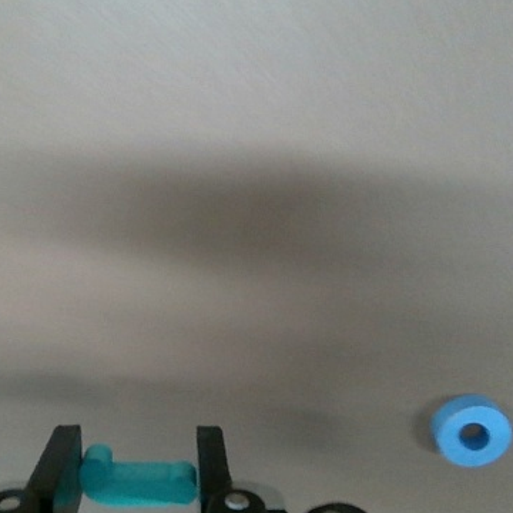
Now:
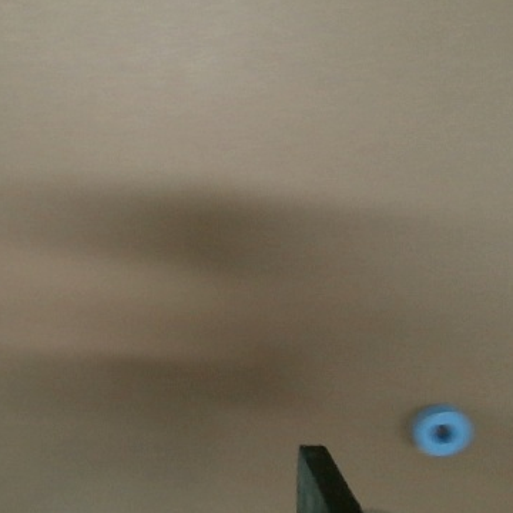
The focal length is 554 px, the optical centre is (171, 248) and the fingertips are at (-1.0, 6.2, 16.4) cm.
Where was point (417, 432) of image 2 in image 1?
[440, 433]
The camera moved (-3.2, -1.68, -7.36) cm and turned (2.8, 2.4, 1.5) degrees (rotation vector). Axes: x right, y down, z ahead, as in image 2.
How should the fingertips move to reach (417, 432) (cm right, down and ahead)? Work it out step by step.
Match in image 1: (440, 433)
Lens distortion: small
Without the rotation = (440, 433) rotated by (-2.8, -2.4, -1.5) degrees = (421, 453)
Parallax in y = 453 - 432 = 21 px
Pixels from centre = 453 - 248 = 205 px
Depth = (focal length · move down - pixels from centre · move ahead) / parallax = (554 · (-1.68) - 205 · (-7.36)) / 21 = (-930.72 - (-1508.8)) / 21 = 578.08 / 21 = 27.5 cm
Right of the camera ≈ 12.4 cm
Down from the camera ≈ 9.3 cm
From the fingertips = (right, down, depth) - fingertips = (12.4, 9.3, 27.5) - (-1.0, 6.2, 16.4) = (13.4, 3.1, 11.1) cm
Between the fingers? no
